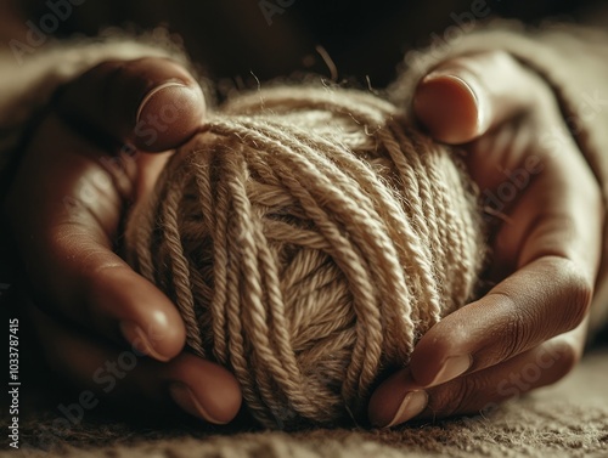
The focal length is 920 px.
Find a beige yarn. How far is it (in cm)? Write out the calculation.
Pixel: (309, 246)
Edge pixels: (161, 287), (472, 199)
Span in pixels = √((472 − 161)² + (287 − 199)²) = 323 px
Actual span ≈ 8.2 cm
Depth = focal length × actual span / span in pixels = 920 × 8.2 / 323 = 23.4 cm
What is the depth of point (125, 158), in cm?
27.4
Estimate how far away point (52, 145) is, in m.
0.27
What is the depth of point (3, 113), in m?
0.30
